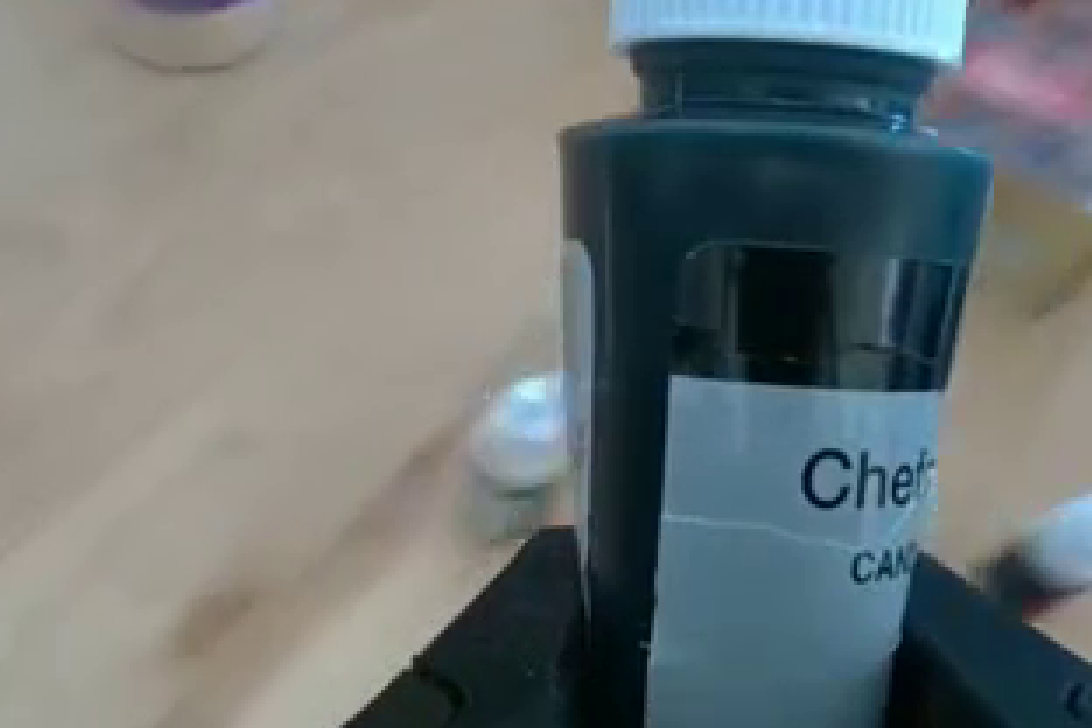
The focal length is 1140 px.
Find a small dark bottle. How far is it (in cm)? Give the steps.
Pixel: (768, 211)
Endpoints: (568, 357), (950, 357)
Size in pixels = 950 - 568 = 382 px
Physical size ≈ 2.6 cm
Depth = focal length * physical size / size in pixels = 1140 * 2.6 / 382 = 7.8 cm
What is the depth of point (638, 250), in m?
0.075
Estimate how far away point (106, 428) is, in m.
0.250
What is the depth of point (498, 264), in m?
0.293
